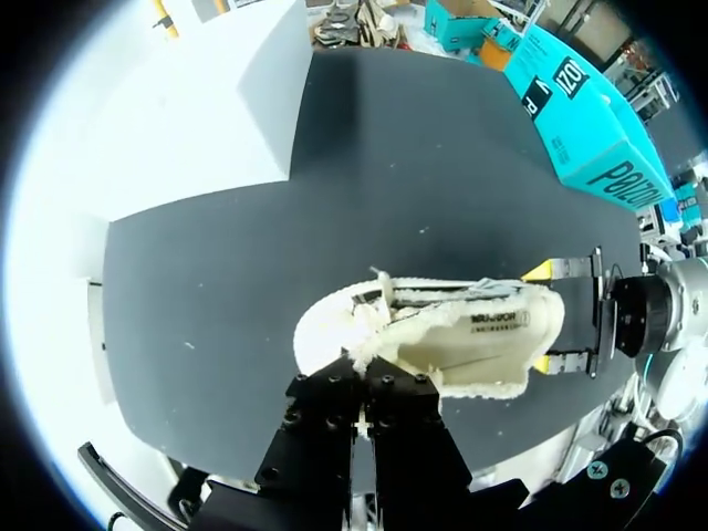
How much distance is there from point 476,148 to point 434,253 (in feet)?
0.529

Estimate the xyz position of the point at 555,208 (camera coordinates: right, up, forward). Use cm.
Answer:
(28.3, 9.1, 24.1)

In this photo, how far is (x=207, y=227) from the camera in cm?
22.9

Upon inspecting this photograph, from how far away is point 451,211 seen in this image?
23.6 centimetres

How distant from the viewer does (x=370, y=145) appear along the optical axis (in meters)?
0.243

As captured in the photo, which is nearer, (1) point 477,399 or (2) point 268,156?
(2) point 268,156

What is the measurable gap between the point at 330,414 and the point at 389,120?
304 millimetres

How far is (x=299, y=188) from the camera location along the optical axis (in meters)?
0.236

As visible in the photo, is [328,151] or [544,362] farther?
[328,151]

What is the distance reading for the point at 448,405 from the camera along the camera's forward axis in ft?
0.694

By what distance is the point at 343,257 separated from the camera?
22.8 cm

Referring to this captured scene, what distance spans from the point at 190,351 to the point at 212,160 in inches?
8.34

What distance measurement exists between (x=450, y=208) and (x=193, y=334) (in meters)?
0.327

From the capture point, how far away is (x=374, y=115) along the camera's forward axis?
0.249 m

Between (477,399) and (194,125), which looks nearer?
(194,125)

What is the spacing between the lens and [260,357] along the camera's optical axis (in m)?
0.214

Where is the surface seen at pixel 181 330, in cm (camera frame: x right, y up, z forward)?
(-21.4, -7.0, 21.4)
